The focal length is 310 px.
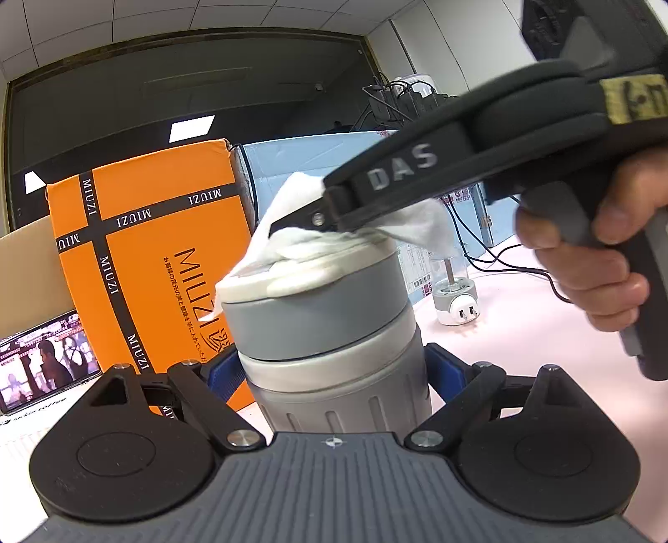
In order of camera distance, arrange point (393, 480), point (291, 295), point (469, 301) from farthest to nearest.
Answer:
point (469, 301) → point (291, 295) → point (393, 480)

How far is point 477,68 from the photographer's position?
6.653 feet

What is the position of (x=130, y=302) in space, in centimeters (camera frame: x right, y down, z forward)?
(-19.7, 2.8, 25.4)

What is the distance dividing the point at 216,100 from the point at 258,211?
3.367 meters

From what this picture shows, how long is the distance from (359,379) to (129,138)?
3.640 meters

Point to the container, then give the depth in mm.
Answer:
(334,334), 92 mm

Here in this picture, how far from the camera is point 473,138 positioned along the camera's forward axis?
67 mm

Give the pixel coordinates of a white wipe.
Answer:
[301, 246]

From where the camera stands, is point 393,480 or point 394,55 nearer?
point 393,480

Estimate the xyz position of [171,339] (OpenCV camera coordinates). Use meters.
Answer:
(-0.165, 0.067, 0.279)

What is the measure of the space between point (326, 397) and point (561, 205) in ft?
0.361

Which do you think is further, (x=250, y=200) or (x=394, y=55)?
(x=394, y=55)

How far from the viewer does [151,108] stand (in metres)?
2.455

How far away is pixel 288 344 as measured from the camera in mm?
91

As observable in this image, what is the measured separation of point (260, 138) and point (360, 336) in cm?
405.1

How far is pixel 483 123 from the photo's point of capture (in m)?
0.064

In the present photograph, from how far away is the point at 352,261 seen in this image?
0.097 meters

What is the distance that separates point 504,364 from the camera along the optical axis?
0.248 meters

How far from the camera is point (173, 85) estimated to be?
2279 mm
